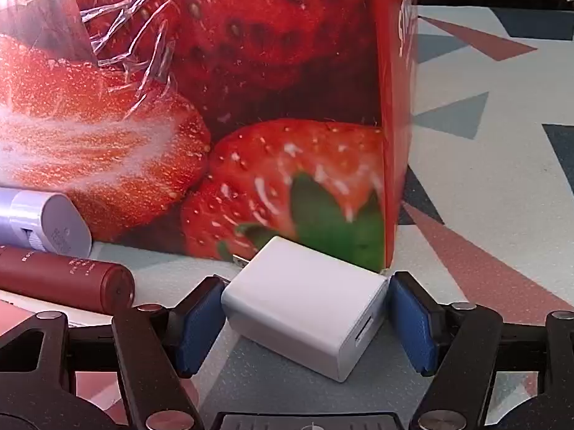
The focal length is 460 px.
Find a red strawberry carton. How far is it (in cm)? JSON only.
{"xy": [210, 79], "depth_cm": 14.1}
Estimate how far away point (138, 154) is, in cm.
16.8
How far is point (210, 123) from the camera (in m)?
0.151
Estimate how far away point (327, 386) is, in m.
0.140
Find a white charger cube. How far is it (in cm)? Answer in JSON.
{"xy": [303, 302], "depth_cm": 12.9}
